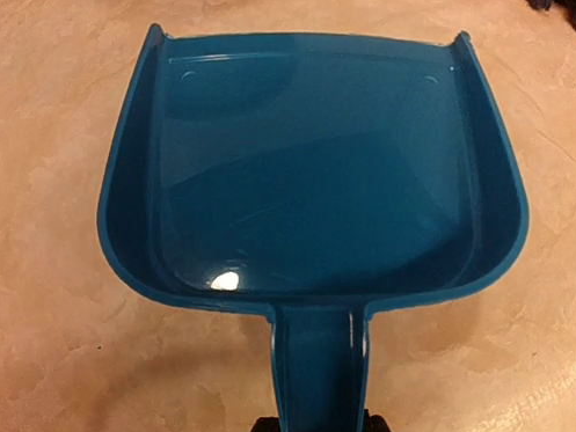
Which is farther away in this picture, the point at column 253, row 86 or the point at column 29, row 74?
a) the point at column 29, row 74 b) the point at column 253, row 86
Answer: a
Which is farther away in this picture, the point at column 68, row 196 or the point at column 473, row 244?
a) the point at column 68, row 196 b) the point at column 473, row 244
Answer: a
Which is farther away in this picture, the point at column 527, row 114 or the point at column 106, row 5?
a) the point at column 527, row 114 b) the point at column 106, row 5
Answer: b
